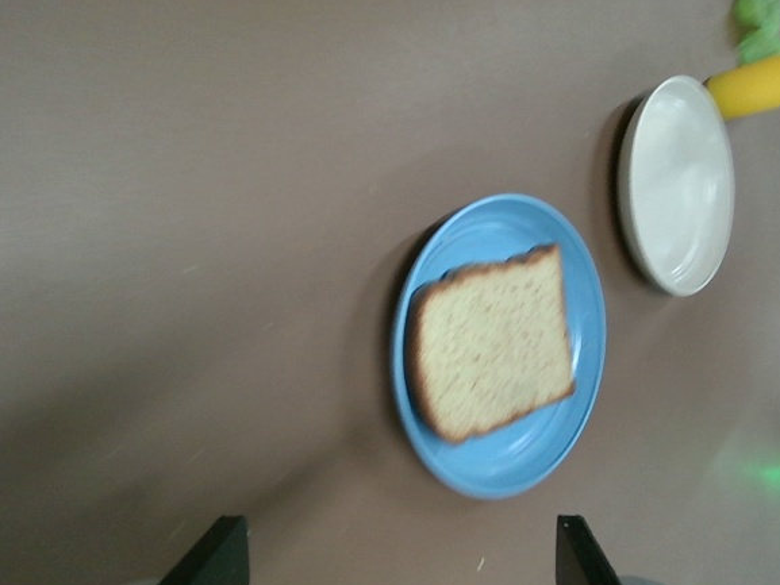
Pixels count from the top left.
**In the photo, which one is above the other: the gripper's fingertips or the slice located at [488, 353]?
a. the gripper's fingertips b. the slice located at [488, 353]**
b.

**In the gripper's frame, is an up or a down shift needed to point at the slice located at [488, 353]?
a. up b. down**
a.

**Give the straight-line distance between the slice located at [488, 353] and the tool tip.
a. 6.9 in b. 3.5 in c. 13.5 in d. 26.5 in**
a.

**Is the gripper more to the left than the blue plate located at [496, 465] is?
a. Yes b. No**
a.

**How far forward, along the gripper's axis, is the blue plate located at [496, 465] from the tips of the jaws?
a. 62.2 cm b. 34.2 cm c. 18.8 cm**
c.

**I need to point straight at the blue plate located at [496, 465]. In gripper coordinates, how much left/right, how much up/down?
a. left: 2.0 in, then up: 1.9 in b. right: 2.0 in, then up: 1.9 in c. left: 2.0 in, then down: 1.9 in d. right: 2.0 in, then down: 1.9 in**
d.

